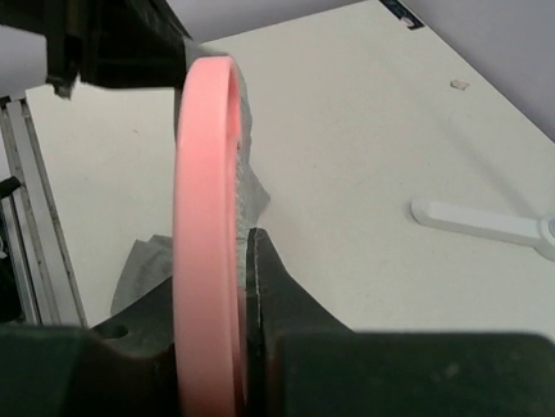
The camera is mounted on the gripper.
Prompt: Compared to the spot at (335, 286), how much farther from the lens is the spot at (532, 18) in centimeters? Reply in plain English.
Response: 12.3 centimeters more distance.

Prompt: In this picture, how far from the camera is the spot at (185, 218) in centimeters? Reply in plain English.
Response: Around 6.9 centimeters.

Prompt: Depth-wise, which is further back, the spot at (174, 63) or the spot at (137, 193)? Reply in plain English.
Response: The spot at (137, 193) is more distant.

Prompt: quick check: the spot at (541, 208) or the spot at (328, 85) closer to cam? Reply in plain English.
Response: Should be the spot at (541, 208).

